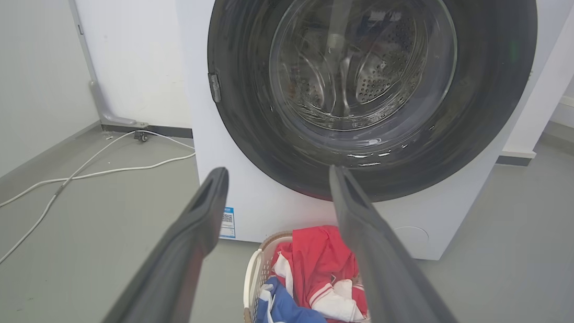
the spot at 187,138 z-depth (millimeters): 1195
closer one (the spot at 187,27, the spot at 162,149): spot at 187,27
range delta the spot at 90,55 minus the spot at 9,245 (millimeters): 367
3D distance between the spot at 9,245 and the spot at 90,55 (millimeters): 764
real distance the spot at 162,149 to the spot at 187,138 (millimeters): 122
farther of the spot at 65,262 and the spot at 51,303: spot at 65,262
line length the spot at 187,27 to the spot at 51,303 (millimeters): 658
